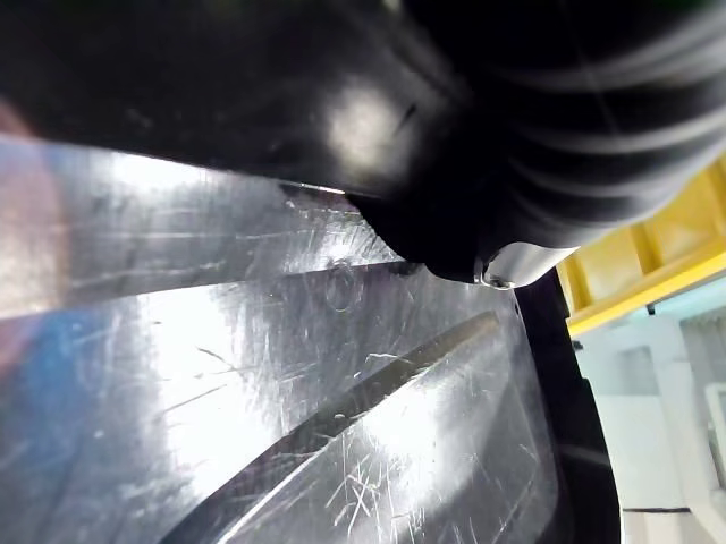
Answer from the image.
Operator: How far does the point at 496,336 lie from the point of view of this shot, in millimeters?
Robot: 151mm.
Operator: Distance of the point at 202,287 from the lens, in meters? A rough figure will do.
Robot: 0.07m.
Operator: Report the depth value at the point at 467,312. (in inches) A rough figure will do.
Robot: 5in.
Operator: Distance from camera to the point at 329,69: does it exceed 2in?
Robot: Yes.
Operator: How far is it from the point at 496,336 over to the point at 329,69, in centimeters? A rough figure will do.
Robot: 12cm.
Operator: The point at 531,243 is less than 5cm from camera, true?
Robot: No.
